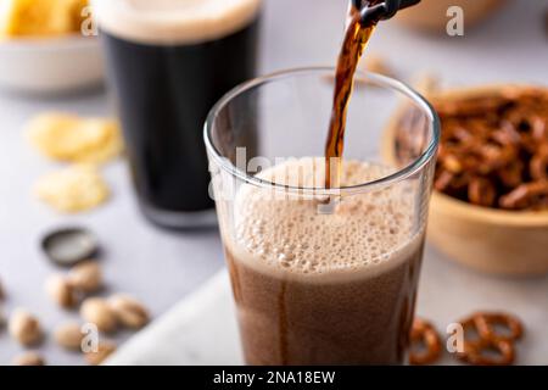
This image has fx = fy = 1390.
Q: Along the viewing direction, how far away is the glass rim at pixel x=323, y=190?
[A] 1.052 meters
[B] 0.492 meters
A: [B]
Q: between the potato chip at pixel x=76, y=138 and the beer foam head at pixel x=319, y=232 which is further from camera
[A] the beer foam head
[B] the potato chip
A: [B]
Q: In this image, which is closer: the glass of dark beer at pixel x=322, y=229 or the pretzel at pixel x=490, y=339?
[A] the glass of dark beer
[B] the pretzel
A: [A]
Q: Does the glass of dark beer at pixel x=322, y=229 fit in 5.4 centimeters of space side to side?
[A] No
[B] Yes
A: [A]
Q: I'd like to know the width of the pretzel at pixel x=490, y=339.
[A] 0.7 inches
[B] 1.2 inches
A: [B]
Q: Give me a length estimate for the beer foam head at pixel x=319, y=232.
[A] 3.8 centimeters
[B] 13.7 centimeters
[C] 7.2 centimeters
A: [C]
